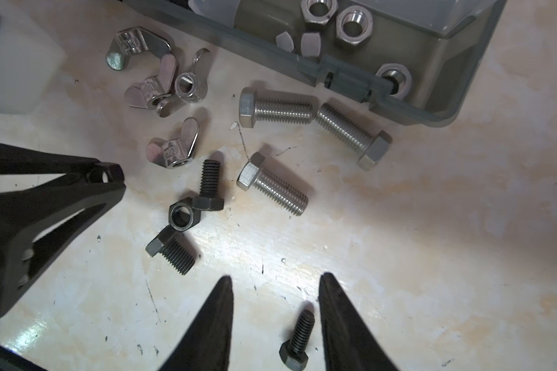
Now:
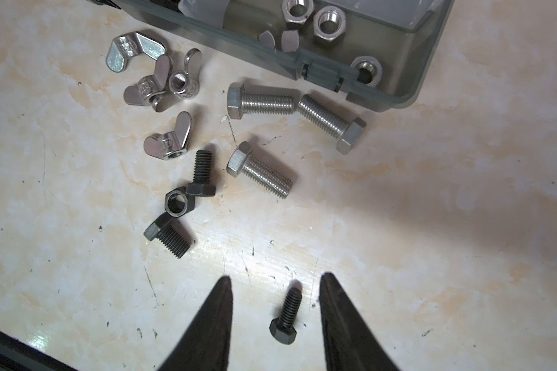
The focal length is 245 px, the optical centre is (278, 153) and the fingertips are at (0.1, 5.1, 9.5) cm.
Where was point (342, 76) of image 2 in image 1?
[371, 88]
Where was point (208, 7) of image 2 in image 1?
[220, 4]
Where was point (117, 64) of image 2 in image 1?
[118, 61]
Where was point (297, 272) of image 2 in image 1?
[309, 293]
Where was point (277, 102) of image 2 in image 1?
[293, 110]
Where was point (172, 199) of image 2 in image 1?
[177, 211]
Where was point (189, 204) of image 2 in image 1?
[195, 217]
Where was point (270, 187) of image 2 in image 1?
[283, 203]
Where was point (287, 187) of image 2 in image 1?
[303, 204]
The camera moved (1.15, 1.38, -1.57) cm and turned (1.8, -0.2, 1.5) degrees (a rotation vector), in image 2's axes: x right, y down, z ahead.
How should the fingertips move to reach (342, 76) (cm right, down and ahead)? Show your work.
Match in image 1: (371, 88)
Lens distortion: small
Corrected for the turn = (371, 88) rotated by (-1.8, 0.2, -1.5) degrees = (370, 94)
Parallax in x = 370 - 342 = 28 px
Pixels from centre = 370 - 278 = 92 px
Depth = (focal length × move right - pixels from centre × move ahead) / parallax = (245 × 1.15 - 92 × (-1.57)) / 28 = (281.75 - (-144.44)) / 28 = 426.19 / 28 = 15.2 cm
Right of the camera ≈ 4.0 cm
Down from the camera ≈ -4.4 cm
Offset = (right, down, depth) - fingertips = (4.0, -4.4, 15.2) - (0.1, 5.1, 9.5) = (3.9, -9.5, 5.7) cm
Is that point where the fingertips would close? no
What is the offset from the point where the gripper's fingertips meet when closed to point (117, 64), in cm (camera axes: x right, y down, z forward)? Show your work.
Match in image 1: (118, 61)
Lens distortion: small
Corrected for the turn = (118, 61) rotated by (-1.8, 0.2, -1.5) degrees = (119, 74)
Parallax in y = 74 - 64 = 10 px
Pixels from centre = 74 - 153 = -79 px
Depth = (focal length × move down - pixels from centre × move ahead) / parallax = (245 × 1.38 - (-79) × (-1.57)) / 10 = (338.1 - 124.03) / 10 = 214.07 / 10 = 21.4 cm
Right of the camera ≈ -14.1 cm
Down from the camera ≈ -7.3 cm
Offset = (right, down, depth) - fingertips = (-14.1, -7.3, 21.4) - (0.1, 5.1, 9.5) = (-14.2, -12.4, 11.9) cm
Is that point where the fingertips would close? no
